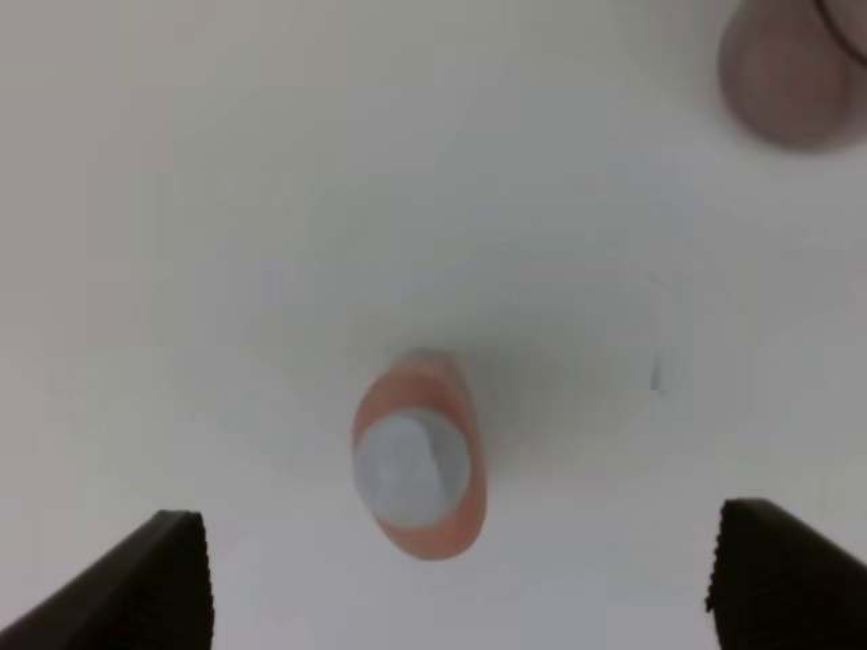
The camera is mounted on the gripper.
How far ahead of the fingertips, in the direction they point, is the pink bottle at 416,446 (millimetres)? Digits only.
63
